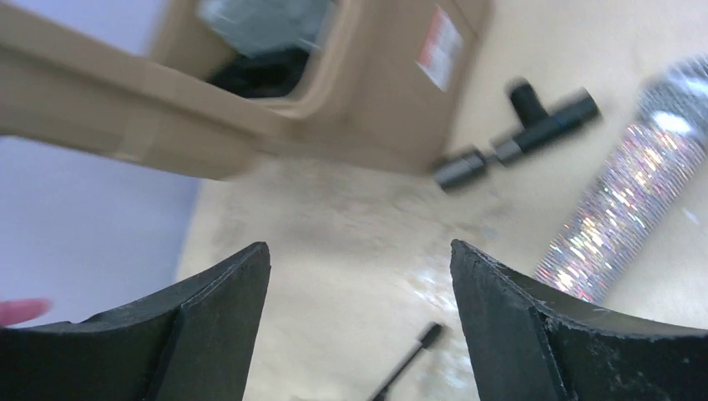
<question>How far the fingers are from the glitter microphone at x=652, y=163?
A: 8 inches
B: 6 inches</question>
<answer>A</answer>
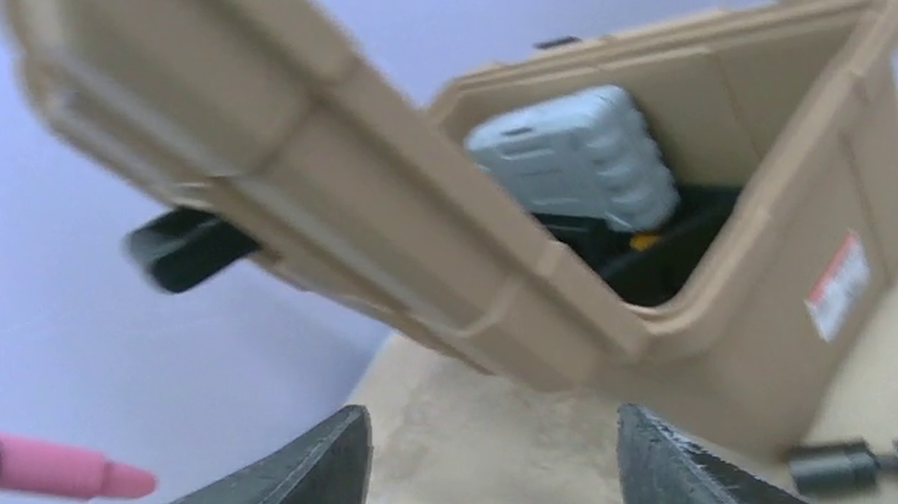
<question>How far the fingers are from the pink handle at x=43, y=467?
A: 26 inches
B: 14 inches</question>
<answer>B</answer>
